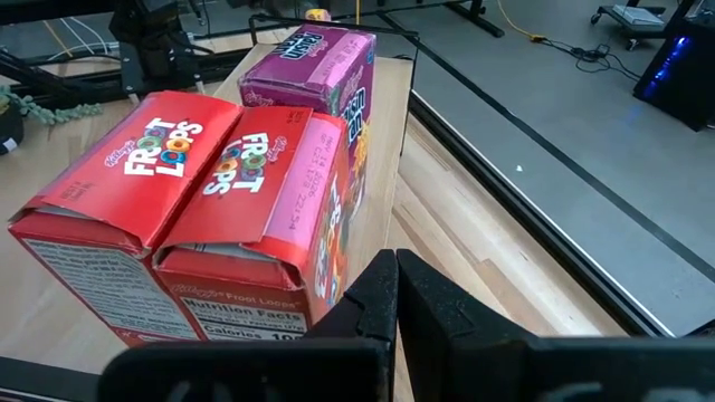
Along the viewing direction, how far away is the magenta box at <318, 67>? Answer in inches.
6.3

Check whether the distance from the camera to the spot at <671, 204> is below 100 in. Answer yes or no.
Yes.

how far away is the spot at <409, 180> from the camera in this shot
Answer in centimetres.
51.1

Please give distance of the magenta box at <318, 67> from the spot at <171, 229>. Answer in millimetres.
94

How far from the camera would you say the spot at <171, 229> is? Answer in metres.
0.104

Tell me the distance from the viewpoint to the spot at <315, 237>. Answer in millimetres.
99

